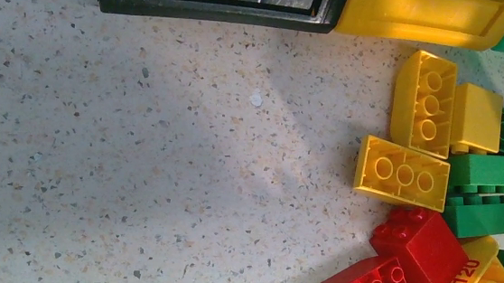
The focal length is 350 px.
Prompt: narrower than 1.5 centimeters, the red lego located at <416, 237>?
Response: Nope

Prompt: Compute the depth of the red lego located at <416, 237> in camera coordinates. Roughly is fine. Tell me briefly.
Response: Depth: 20 centimeters.

